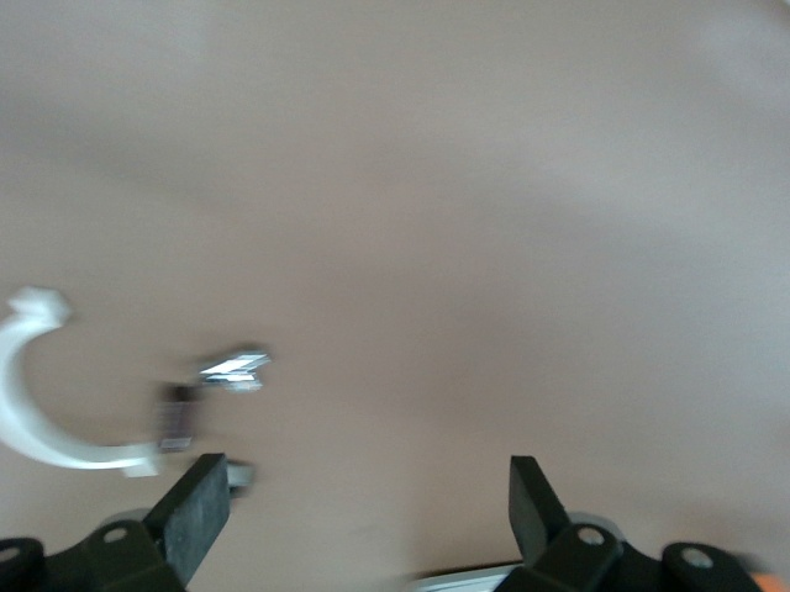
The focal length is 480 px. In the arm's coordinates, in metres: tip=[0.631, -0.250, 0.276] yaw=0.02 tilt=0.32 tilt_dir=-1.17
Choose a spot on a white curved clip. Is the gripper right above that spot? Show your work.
White curved clip: pixel (37, 418)
Where the gripper would land: (347, 255)
Error right in the image ≈ -0.299 m
Error up in the image ≈ -0.144 m
Image right, in the arm's axes = (cos(yaw), sin(yaw)) = (cos(0.02), sin(0.02)) = (1.000, 0.020)
Image up, in the arm's axes = (-sin(yaw), cos(yaw)) = (-0.020, 1.000)
Move = error right * image right + error up * image up = -0.299 * (1.000, 0.020) + (-0.144) * (-0.020, 1.000) = (-0.296, -0.150) m
New position = tip + move = (0.631, -0.250) + (-0.296, -0.150) = (0.335, -0.400) m
Distance to move = sqrt((-0.296)^2 + (-0.150)^2) = 0.332 m
Lined up (within 0.02 m)? 0.332 >= 0.02, so no
